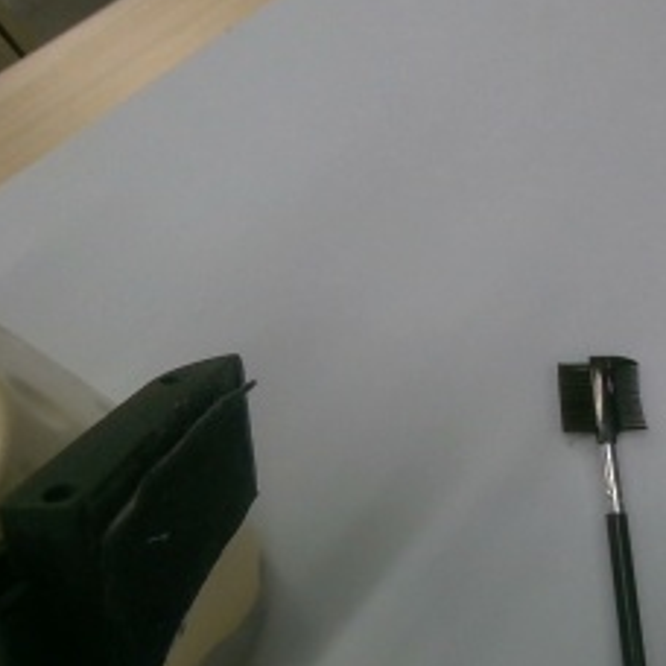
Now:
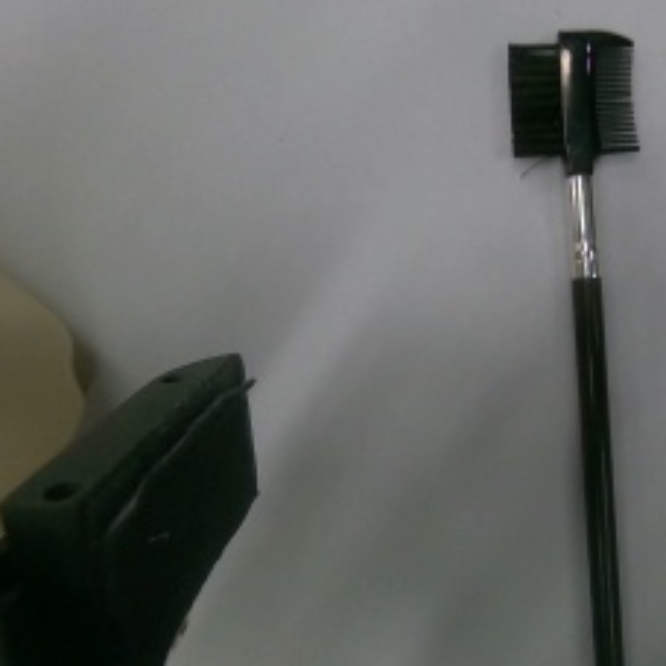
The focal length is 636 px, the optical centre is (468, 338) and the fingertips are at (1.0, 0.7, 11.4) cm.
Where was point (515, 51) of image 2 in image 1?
[562, 367]
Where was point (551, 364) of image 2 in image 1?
[592, 573]
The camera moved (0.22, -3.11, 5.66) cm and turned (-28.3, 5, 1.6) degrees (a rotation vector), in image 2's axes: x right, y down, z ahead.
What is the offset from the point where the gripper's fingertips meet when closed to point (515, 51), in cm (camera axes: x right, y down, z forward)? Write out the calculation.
In image 1: (562, 367)
Lens distortion: small
Without the rotation = (562, 367) rotated by (28.3, -5, -1.6) degrees = (508, 31)
Parallax in y = 31 - 51 = -20 px
Pixels from centre = 31 - 338 = -307 px
Depth = (focal length · move down - pixels from centre · move ahead) / parallax = (636 · (-3.11) - (-307) · 5.66) / (-20) = (-1977.96 - (-1737.62)) / (-20) = -240.34 / (-20) = 12.0 cm
Right of the camera = (x - centre x) · depth / focal length = (515 - 468) · 12.0 / 636 = 0.9 cm
Down from the camera = (y - centre y) · depth / focal length = (51 - 338) · 12.0 / 636 = -5.4 cm
Offset = (right, down, depth) - fingertips = (0.9, -5.4, 12.0) - (1.0, 0.7, 11.4) = (-0.1, -6.1, 0.6) cm
Between the fingers? no
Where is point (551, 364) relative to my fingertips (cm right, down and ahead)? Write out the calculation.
In image 1: (592, 573)
Lens distortion: small
Without the rotation = (592, 573) rotated by (28.3, -5, -1.6) degrees = (531, 245)
Parallax in y = 245 - 364 = -119 px
Pixels from centre = 245 - 338 = -93 px
Depth = (focal length · move down - pixels from centre · move ahead) / parallax = (636 · (-3.11) - (-93) · 5.66) / (-119) = (-1977.96 - (-526.38)) / (-119) = -1451.58 / (-119) = 12.2 cm
Right of the camera = (x - centre x) · depth / focal length = (551 - 468) · 12.2 / 636 = 1.6 cm
Down from the camera = (y - centre y) · depth / focal length = (364 - 338) · 12.2 / 636 = 0.5 cm
Offset = (right, down, depth) - fingertips = (1.6, 0.5, 12.2) - (1.0, 0.7, 11.4) = (0.6, -0.2, 0.8) cm
Between the fingers? maybe
